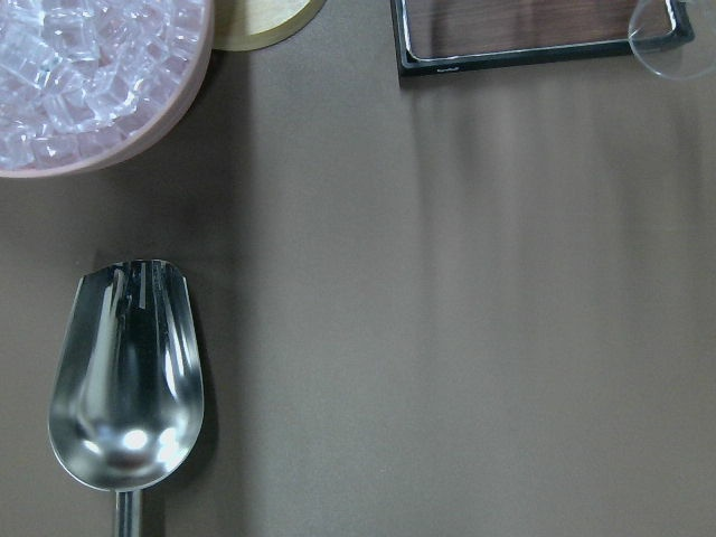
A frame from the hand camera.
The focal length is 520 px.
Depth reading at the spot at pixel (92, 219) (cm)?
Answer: 36.3
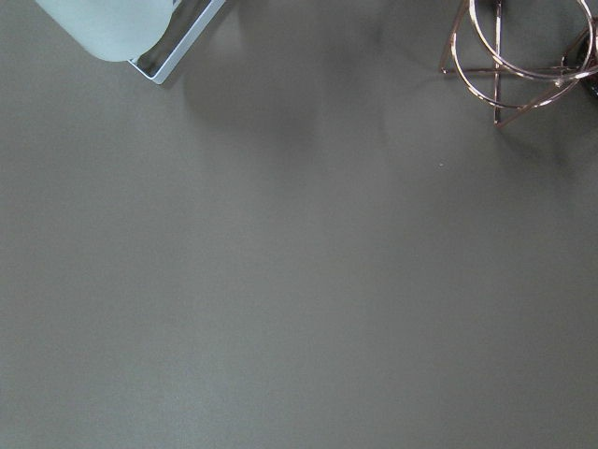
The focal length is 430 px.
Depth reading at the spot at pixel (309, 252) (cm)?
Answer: 37.1
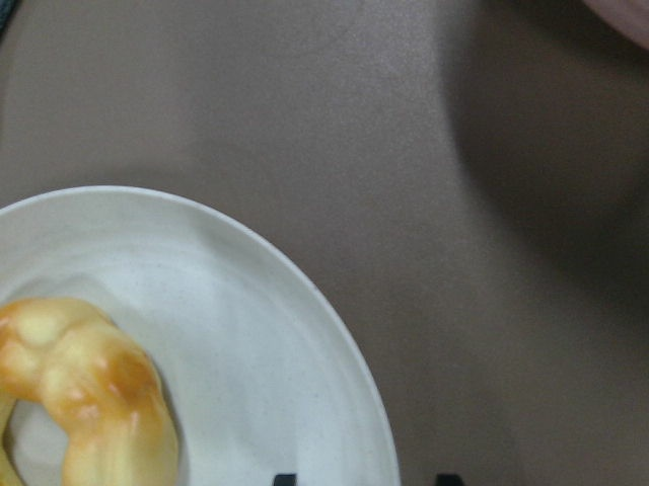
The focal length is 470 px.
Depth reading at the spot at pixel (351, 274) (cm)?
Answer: 17.0
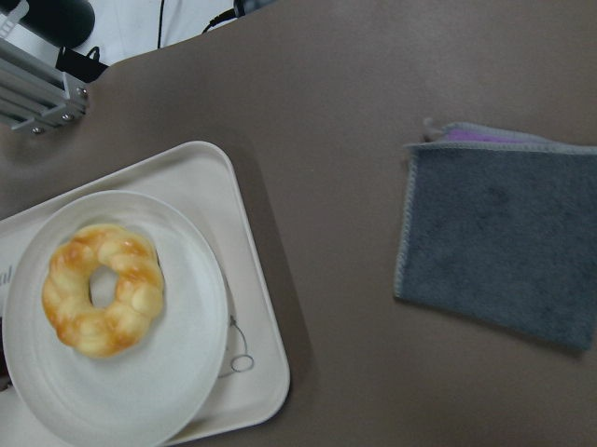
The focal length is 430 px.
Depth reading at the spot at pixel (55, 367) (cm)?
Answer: 37.8
